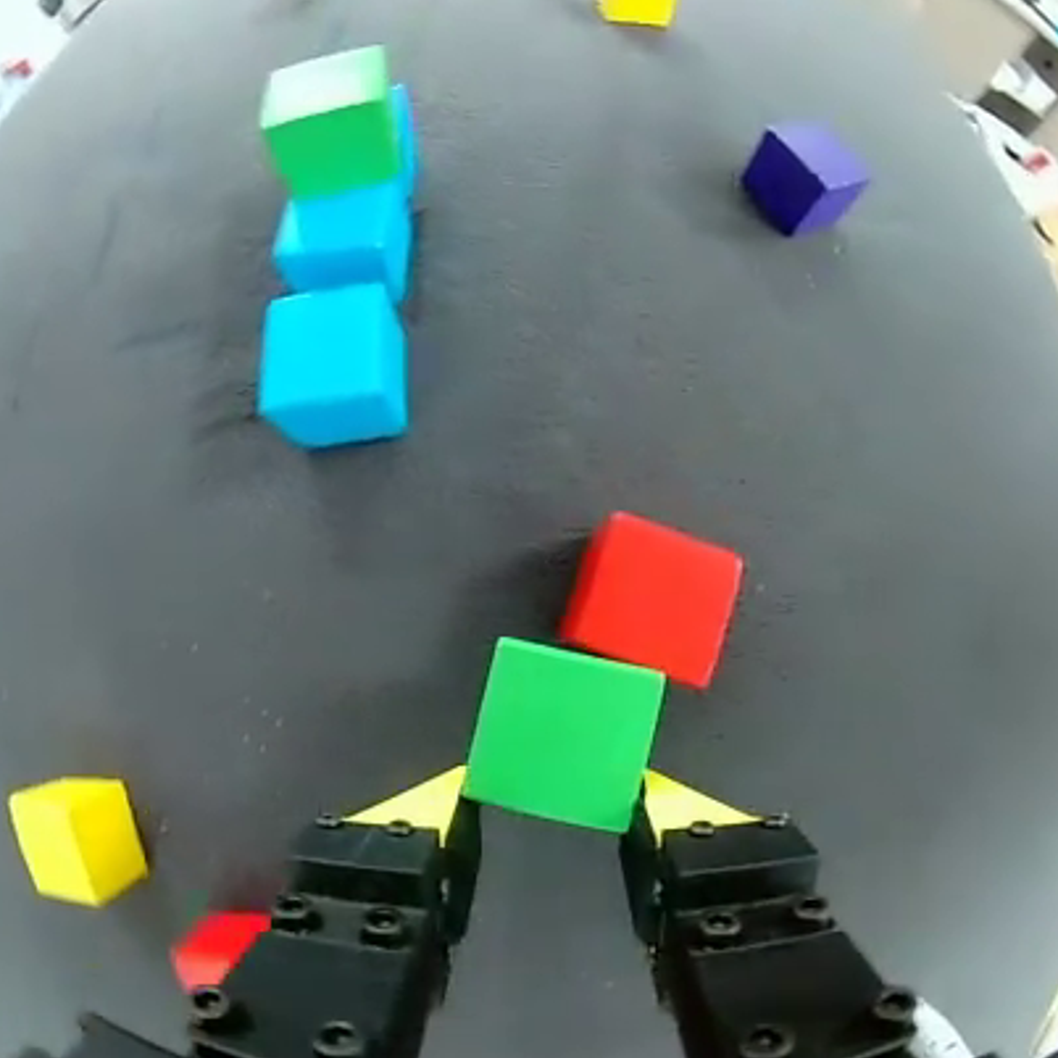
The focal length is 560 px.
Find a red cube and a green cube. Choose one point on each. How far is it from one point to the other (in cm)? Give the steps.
Red cube: pixel (656, 593), depth ≈ 11.4 cm
Green cube: pixel (561, 743), depth ≈ 9.0 cm
Offset in the image plane ≈ 3.2 cm
Depth offset = 11.4 − 9.0 = 2.4 cm
Total distance = √(offset in the image plane² + depth offset²) = √(3.2² + 2.4²) = 4.0 cm
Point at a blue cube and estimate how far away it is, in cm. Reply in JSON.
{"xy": [332, 343], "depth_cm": 11.2}
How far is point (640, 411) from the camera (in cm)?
14.8
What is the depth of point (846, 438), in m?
0.153
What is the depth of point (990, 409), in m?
0.163
